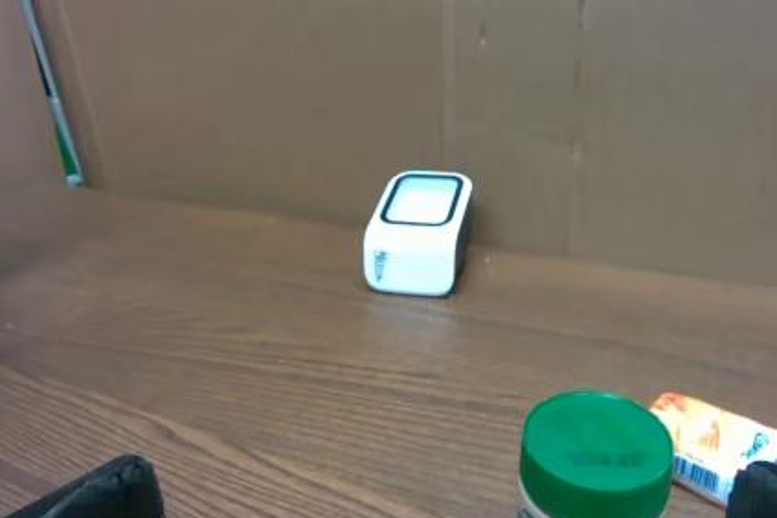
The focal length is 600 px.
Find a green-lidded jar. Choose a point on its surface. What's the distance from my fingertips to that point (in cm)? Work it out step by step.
Where the fingertips would meet: pixel (449, 488), depth ≈ 9.5 cm
Green-lidded jar: pixel (596, 443), depth ≈ 25.8 cm
Forward = object depth - fingertip depth = 25.8 - 9.5 = 16.3 cm
Right of the fingertips ≈ 6.3 cm
Down from the fingertips ≈ 4.1 cm
Total distance = √(forward² + right² + down²) = √(16.3² + 6.3² + 4.1²) = 17.9 cm
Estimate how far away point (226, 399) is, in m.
0.427
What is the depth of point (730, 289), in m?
0.566
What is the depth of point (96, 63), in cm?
85.2
